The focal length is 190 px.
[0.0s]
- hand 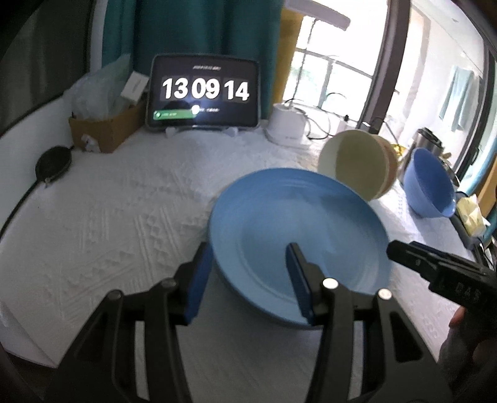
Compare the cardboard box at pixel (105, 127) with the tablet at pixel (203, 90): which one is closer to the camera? the cardboard box
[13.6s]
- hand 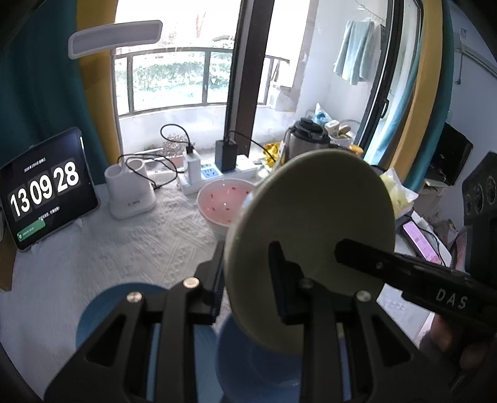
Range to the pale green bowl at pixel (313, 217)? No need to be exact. 13cm
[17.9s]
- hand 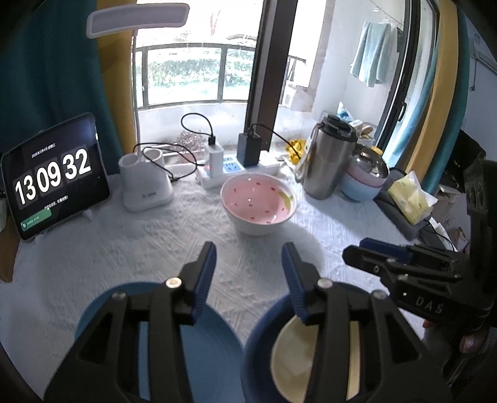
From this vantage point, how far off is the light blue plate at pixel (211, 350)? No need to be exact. 15cm
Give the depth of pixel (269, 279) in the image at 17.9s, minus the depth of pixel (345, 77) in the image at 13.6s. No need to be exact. -104cm
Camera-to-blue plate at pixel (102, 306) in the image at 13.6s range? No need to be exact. 16cm
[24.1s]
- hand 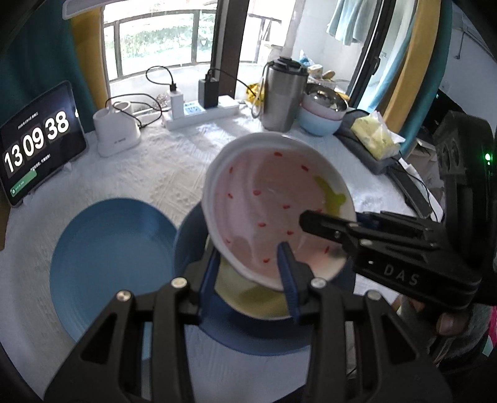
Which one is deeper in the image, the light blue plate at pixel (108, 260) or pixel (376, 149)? pixel (376, 149)
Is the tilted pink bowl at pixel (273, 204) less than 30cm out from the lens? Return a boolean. true
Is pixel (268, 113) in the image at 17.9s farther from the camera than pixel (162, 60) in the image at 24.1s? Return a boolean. false
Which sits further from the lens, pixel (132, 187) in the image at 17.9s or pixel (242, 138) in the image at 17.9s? pixel (242, 138) in the image at 17.9s
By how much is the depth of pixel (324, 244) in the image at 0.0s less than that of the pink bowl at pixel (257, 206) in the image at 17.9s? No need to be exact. 15cm
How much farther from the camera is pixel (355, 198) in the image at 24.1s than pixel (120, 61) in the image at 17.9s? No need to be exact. 12cm
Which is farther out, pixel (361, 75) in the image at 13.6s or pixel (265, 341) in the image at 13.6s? pixel (361, 75) in the image at 13.6s
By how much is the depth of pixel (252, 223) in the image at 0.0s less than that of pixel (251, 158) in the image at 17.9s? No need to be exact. 20cm
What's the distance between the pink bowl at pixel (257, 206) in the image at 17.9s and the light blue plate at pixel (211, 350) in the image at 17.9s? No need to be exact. 25cm
